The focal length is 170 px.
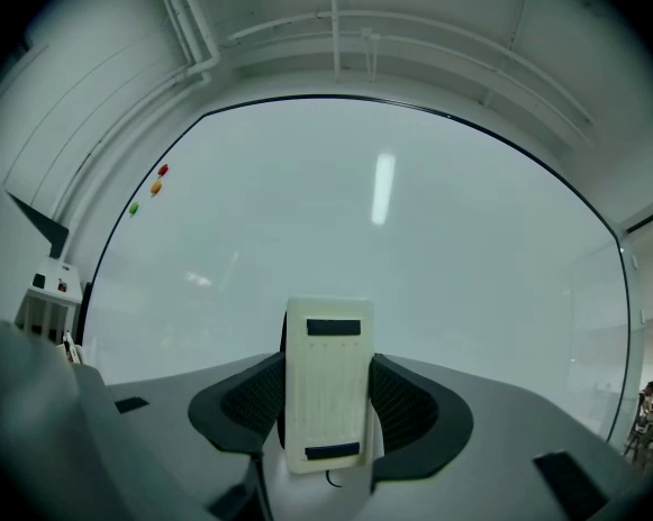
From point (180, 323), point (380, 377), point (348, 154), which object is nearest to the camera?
point (380, 377)

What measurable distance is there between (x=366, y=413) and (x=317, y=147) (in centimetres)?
26.7

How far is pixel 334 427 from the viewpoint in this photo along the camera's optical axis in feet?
0.24

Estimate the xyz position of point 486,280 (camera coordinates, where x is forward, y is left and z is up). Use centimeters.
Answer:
(12.4, -15.2, -1.7)

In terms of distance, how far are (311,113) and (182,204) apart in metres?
0.25

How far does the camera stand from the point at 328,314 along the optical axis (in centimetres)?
9.4

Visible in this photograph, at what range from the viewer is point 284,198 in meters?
0.17

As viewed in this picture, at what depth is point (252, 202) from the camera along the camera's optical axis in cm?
17.7

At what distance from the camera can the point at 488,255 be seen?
0.427 ft

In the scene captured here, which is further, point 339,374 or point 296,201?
point 296,201

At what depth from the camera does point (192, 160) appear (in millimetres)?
253

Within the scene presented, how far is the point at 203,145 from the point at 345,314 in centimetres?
40.9

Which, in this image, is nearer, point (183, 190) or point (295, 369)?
point (295, 369)

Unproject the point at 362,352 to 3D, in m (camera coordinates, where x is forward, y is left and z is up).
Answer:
(0.089, -0.021, -0.053)

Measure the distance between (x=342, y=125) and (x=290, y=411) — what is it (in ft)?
1.04

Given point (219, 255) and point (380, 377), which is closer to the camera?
point (380, 377)

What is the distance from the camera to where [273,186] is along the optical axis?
18.0cm

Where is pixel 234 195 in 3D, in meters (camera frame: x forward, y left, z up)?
(0.187, 0.111, 0.078)

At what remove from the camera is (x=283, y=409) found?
0.08m

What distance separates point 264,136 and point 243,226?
172 mm

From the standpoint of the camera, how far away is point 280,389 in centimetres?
8.1

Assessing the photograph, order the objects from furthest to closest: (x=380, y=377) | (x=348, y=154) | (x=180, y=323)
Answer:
(x=348, y=154) > (x=180, y=323) > (x=380, y=377)

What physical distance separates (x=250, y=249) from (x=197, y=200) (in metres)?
0.14
